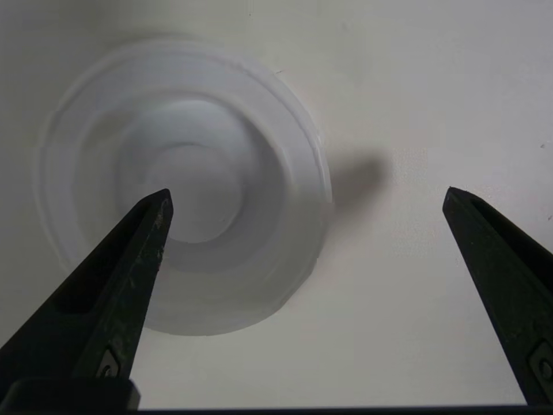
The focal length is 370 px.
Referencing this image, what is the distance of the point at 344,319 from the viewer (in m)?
0.175

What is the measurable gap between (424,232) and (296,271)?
5.9 centimetres

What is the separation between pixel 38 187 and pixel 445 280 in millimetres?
189

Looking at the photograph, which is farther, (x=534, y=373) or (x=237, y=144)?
(x=237, y=144)

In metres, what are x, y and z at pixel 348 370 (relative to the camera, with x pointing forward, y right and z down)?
(0.182, 0.035, 0.080)

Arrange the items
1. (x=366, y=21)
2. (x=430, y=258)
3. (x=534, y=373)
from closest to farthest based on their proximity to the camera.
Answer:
(x=534, y=373)
(x=366, y=21)
(x=430, y=258)

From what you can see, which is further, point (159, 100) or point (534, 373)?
point (159, 100)

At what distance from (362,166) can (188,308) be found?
0.105 m

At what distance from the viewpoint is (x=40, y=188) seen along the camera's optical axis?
166 mm

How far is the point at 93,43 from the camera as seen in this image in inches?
6.07

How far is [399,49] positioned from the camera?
0.147 metres

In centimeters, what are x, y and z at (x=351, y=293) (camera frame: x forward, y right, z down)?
(17.2, 3.5, 4.0)

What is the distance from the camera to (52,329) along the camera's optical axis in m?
0.070

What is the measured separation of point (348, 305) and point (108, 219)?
0.384 feet

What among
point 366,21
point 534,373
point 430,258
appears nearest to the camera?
point 534,373

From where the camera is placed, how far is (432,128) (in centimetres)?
15.3

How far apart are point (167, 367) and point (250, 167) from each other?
0.111 meters

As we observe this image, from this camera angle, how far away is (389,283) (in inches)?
6.68

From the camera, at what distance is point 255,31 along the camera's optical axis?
0.149 m

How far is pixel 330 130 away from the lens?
0.156m

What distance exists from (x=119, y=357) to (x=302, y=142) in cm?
10.8

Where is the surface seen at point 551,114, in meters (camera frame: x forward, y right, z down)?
(0.148, 0.111, -0.038)

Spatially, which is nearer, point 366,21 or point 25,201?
point 366,21
